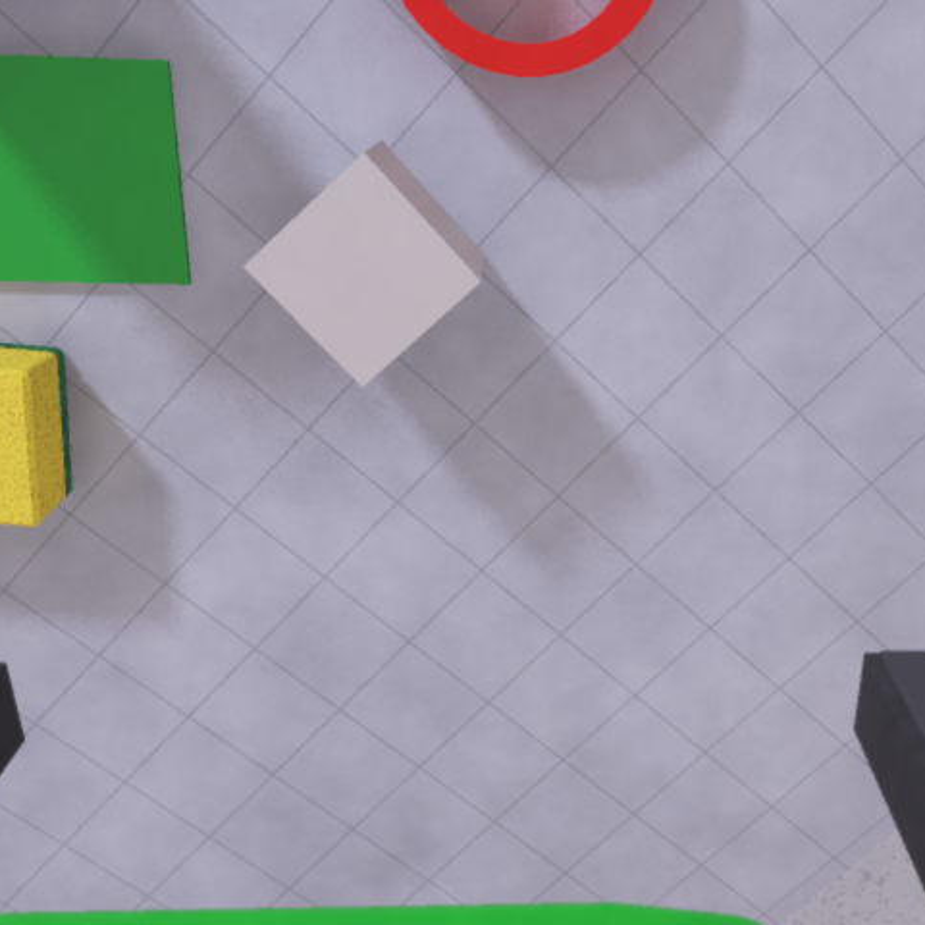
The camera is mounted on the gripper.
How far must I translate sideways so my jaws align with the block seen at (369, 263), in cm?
Best guess: 4.6 cm to the left.

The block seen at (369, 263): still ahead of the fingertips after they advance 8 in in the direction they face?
yes

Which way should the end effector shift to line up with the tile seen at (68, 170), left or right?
Easy: left.

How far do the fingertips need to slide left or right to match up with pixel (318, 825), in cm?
From here, 9.6 cm to the left.

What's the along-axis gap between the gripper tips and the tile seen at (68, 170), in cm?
30.3 cm from the fingertips.

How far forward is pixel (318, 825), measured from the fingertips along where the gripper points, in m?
Around 0.297 m to go.

